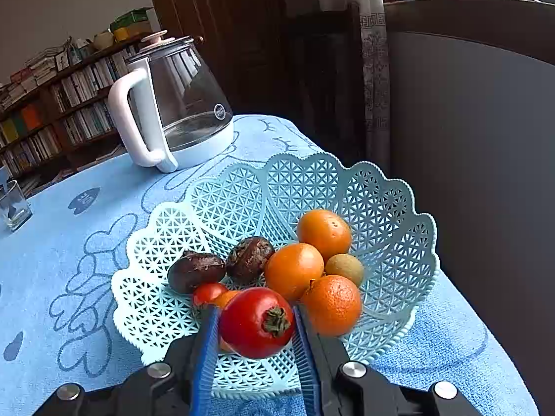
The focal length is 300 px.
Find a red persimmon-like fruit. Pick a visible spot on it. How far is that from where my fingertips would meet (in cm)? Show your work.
Where the fingertips would meet: at (255, 320), depth ≈ 12.9 cm
Red persimmon-like fruit: at (255, 320), depth ≈ 10.8 cm
Forward = object depth − fingertip depth = 10.8 − 12.9 = -2.1 cm
Right of the fingertips ≈ 0.0 cm
Down from the fingertips ≈ -0.6 cm
Straight-line distance = √(forward² + right² + down²) = √((-2.1)² + 0.0² + (-0.6)²) = 2.2 cm
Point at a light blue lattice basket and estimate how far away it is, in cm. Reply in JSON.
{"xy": [381, 195], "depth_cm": 21.8}
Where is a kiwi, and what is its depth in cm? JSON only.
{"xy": [345, 269], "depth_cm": 19.2}
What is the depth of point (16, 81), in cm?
140.8
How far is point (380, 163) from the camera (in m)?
1.13
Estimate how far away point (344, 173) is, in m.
0.24
